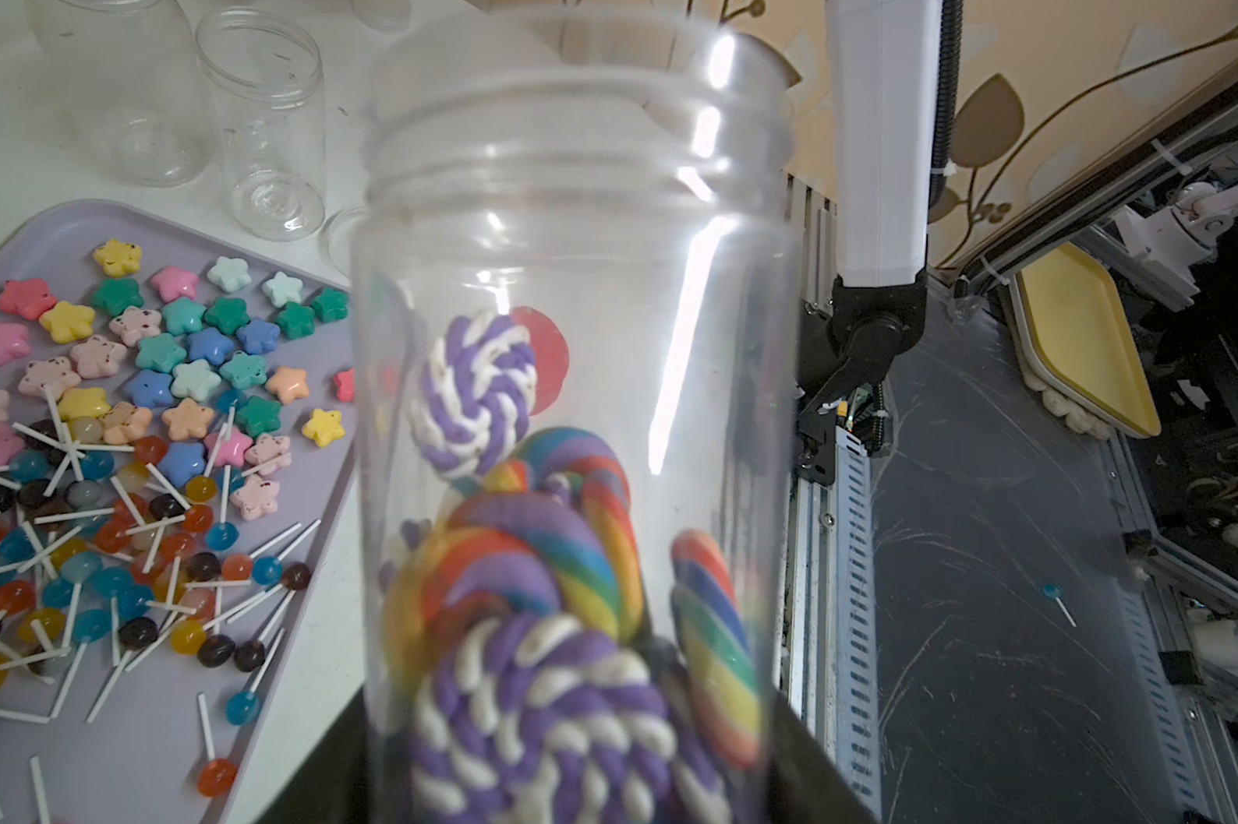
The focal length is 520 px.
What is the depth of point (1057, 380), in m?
0.644
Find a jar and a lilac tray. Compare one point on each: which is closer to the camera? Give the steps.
Jar: pixel (111, 25), depth ≈ 27.9 cm
Lilac tray: pixel (121, 765), depth ≈ 23.4 cm
Compare the depths: 23.4 < 27.9
Closer to the camera: lilac tray
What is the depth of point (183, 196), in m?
0.365
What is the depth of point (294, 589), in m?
0.283
